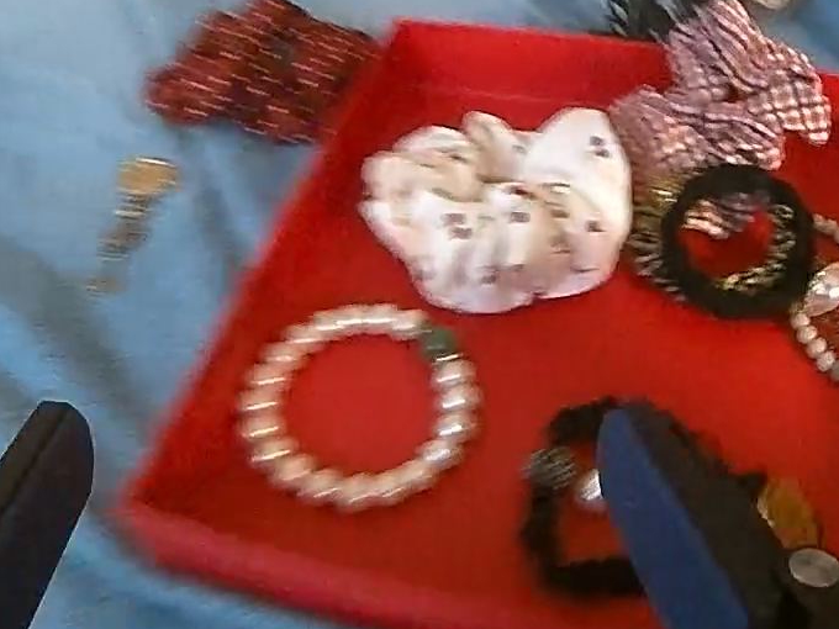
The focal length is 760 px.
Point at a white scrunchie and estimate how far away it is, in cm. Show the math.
Location: (502, 202)
Edge pixels: (362, 217), (631, 207)
Span in pixels = √((631 − 362)² + (217 − 207)²) = 269 px
Actual span ≈ 8.5 cm
Distance = focal length × actual span / span in pixels = 760 × 8.5 / 269 = 24.0 cm
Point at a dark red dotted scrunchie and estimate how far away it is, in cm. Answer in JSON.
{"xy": [254, 73], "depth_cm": 31.8}
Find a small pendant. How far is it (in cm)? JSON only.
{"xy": [132, 210], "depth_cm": 29.9}
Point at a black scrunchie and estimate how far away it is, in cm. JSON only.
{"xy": [562, 530], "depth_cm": 17.8}
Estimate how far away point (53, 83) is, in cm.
37.0
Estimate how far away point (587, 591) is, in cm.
16.5
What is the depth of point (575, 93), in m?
0.318
